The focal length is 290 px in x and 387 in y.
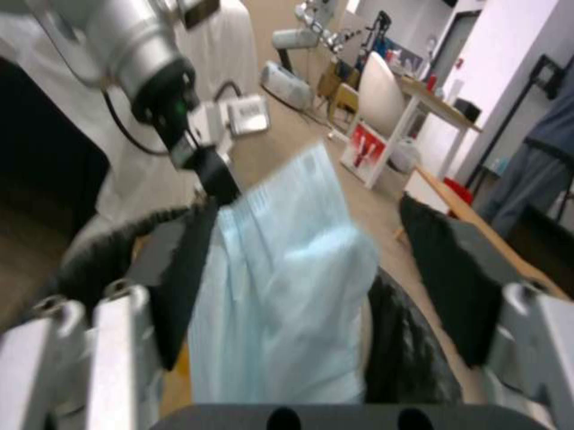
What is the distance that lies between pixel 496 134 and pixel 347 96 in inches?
64.69

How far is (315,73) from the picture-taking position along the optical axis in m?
3.496

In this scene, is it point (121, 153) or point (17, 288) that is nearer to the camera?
point (121, 153)

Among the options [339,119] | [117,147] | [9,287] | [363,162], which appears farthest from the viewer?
[339,119]

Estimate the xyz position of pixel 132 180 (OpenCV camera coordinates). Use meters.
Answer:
(-0.272, -0.044, 0.504)

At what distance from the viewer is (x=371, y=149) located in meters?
2.408

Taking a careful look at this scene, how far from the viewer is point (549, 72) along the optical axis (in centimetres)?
297.3

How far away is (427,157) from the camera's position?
12.468 feet

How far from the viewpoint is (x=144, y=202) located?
53.3 centimetres

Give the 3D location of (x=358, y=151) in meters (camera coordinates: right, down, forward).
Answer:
(0.593, -0.398, 2.464)

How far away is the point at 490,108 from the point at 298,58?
2126 millimetres

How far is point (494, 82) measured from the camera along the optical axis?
319.2 cm

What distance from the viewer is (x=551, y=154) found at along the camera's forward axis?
1.792 meters

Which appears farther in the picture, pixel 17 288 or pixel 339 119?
pixel 339 119

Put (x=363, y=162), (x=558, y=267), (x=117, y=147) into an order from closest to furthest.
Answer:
(x=117, y=147) → (x=558, y=267) → (x=363, y=162)

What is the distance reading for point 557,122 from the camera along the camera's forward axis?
5.905 feet

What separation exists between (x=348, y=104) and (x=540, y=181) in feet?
7.117

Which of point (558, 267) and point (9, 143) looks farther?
point (558, 267)

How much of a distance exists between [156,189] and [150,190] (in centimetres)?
1.2

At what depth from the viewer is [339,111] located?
3.630m

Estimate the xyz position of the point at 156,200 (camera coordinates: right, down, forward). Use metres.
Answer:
(-0.252, -0.019, 0.554)

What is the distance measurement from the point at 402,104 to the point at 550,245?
154.7cm

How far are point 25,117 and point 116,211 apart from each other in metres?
0.182
